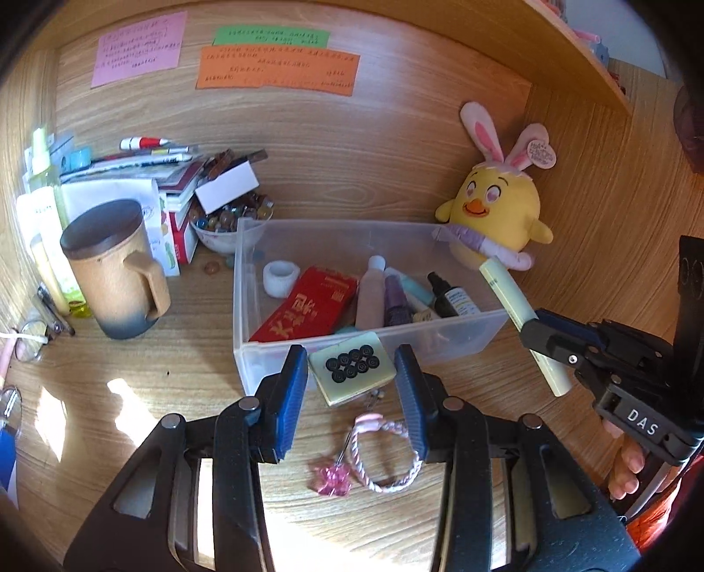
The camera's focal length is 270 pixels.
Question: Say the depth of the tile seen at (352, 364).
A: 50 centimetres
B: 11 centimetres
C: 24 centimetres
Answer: B

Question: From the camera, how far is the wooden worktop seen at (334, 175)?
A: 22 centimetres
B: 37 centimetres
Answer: B

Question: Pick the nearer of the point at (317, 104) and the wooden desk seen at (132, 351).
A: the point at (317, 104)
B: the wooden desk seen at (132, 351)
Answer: B

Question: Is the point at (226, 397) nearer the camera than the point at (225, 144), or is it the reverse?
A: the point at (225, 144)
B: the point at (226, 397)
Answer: B

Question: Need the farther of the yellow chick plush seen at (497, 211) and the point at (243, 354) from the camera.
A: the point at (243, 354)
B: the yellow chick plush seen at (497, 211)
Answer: B

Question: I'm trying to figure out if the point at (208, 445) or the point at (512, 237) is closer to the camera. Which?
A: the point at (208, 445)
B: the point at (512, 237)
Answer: A

